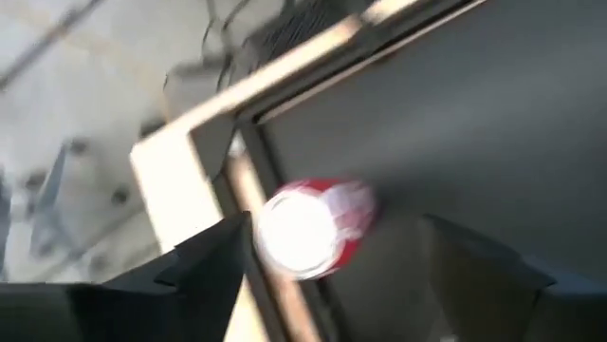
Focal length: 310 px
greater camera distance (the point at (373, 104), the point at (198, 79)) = the point at (198, 79)
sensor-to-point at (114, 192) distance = 5.0 feet
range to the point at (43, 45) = 5.6 feet
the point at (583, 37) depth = 0.8 feet
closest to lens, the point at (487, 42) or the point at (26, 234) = the point at (487, 42)
